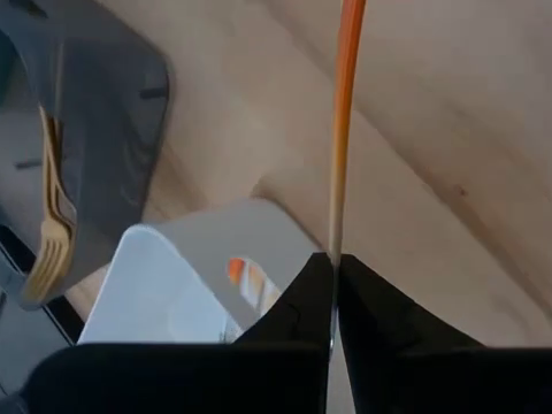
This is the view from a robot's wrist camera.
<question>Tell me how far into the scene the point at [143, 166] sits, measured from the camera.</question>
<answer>The point at [143, 166] sits about 25.0 cm away.</answer>
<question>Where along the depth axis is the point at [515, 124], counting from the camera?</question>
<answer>I'd say 13.4 cm.</answer>
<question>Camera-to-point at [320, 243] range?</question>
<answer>The camera is 19.9 cm from the point at [320, 243].</answer>
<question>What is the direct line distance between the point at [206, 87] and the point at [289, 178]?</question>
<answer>~7.2 cm</answer>
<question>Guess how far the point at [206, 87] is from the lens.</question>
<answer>Close to 21.5 cm.</answer>
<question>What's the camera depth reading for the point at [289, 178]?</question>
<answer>The point at [289, 178] sits about 20.0 cm away.</answer>
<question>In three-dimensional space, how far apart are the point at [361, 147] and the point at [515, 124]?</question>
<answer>They're about 6.3 cm apart.</answer>
